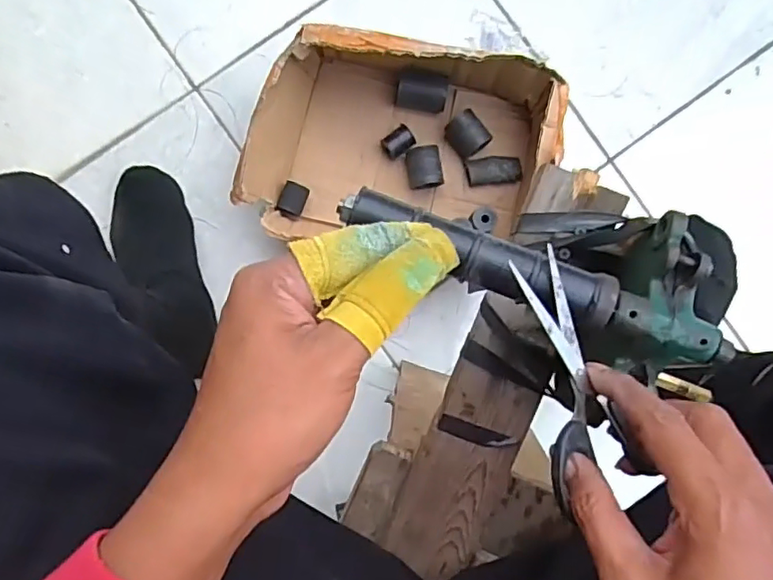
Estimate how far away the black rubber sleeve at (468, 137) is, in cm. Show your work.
Edges: (454, 115), (481, 150)
Real size ≈ 5.8 cm
Size in pixels = sqrt((481 - 454)^2 + (150 - 115)^2) = 44 px
Focal length ≈ 600 px
Depth = focal length * real size / size in pixels = 600 * 5.8 / 44 = 79.1 cm
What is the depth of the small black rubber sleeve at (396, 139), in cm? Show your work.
Edges: (384, 152), (411, 131)
Real size ≈ 4.5 cm
Size in pixels = sqrt((411 - 384)^2 + (152 - 131)^2) = 34 px
Depth = focal length * real size / size in pixels = 600 * 4.5 / 34 = 79.4 cm
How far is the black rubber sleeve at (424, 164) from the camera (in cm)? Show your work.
Edges: (420, 145), (427, 188)
Real size ≈ 5.7 cm
Size in pixels = sqrt((427 - 420)^2 + (188 - 145)^2) = 44 px
Depth = focal length * real size / size in pixels = 600 * 5.7 / 44 = 77.7 cm
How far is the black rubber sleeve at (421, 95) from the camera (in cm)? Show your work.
Edges: (396, 87), (447, 96)
Real size ≈ 6.7 cm
Size in pixels = sqrt((447 - 396)^2 + (96 - 87)^2) = 52 px
Depth = focal length * real size / size in pixels = 600 * 6.7 / 52 = 77.3 cm
